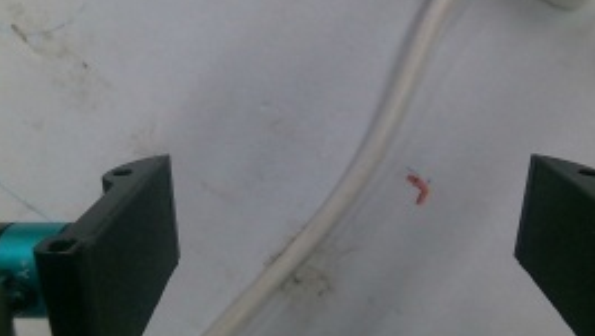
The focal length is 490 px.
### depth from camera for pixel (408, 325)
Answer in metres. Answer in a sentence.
It's roughly 0.171 m from the lens.

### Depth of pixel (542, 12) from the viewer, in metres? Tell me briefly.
Roughly 0.174 m.

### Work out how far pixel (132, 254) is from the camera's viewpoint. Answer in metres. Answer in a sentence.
It's roughly 0.088 m from the lens.

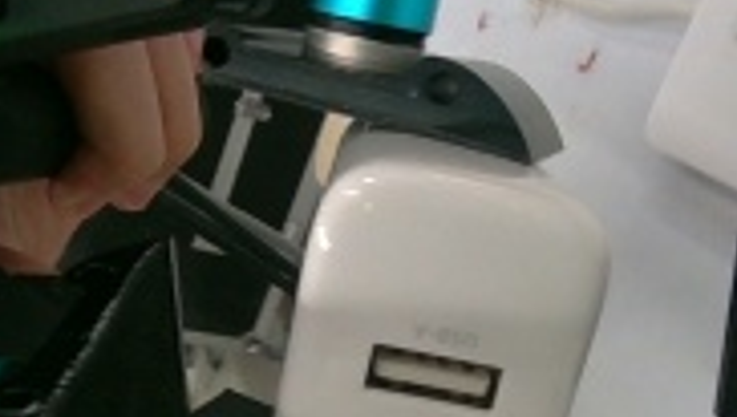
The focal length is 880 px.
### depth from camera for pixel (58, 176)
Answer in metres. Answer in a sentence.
It's roughly 0.175 m from the lens.

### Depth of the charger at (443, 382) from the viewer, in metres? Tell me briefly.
Roughly 0.110 m.

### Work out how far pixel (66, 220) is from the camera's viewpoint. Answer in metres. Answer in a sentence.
It's roughly 0.179 m from the lens.

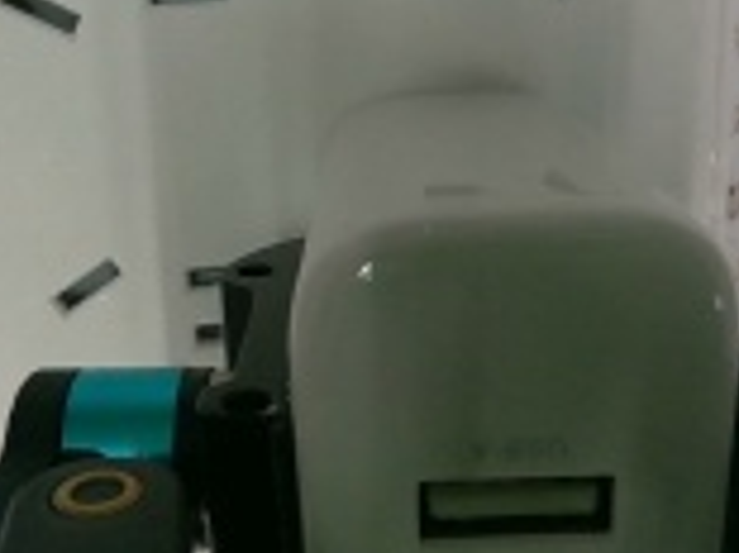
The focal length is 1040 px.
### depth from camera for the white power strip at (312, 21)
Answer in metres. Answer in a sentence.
It's roughly 0.104 m from the lens.

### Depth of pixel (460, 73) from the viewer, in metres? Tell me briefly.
Roughly 0.108 m.

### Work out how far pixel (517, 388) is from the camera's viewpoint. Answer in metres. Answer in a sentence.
It's roughly 0.070 m from the lens.

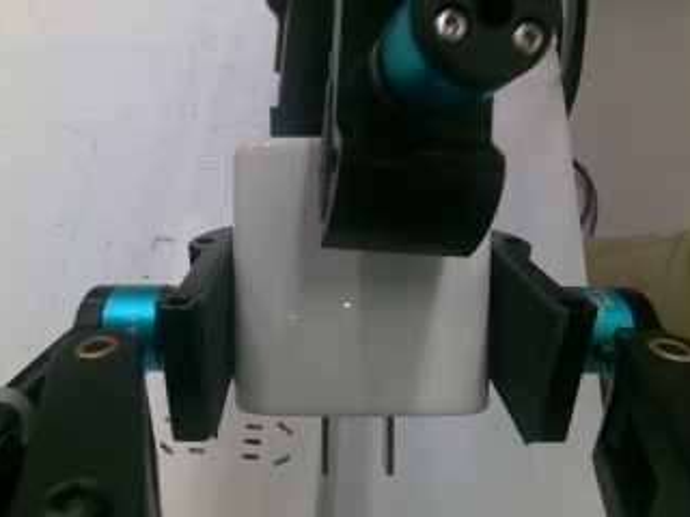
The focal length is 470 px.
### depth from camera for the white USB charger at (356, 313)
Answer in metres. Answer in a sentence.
It's roughly 0.089 m from the lens.

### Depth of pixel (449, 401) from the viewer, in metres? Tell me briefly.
Roughly 0.092 m.

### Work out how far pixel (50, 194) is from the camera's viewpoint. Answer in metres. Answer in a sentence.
It's roughly 0.294 m from the lens.

